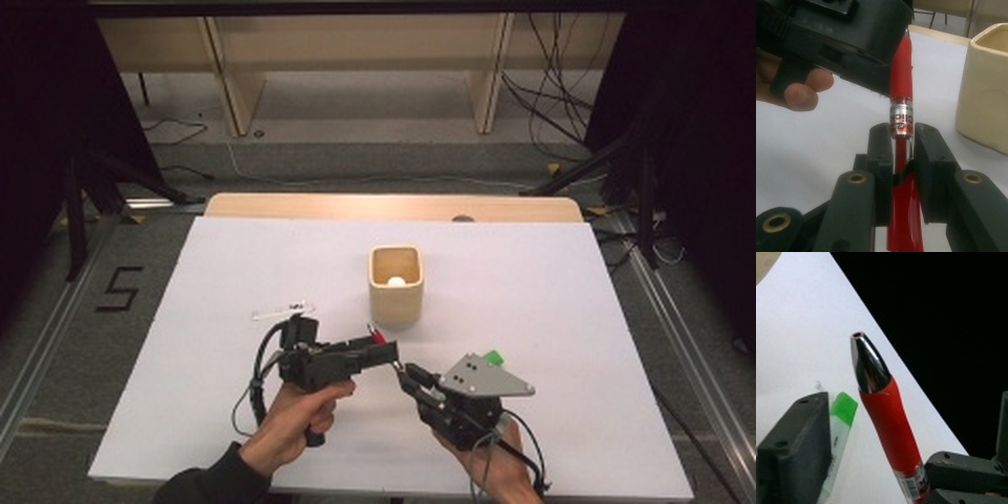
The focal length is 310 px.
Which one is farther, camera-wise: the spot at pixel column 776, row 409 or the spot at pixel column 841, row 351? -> spot at pixel column 841, row 351
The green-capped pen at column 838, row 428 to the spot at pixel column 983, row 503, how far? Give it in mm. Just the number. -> 176
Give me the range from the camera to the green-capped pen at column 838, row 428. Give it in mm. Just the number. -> 278
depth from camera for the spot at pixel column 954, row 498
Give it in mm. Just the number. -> 117
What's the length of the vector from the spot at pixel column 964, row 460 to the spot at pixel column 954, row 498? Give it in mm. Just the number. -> 25
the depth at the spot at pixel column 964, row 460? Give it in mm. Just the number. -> 138
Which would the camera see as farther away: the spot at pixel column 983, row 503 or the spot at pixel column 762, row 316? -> spot at pixel column 762, row 316
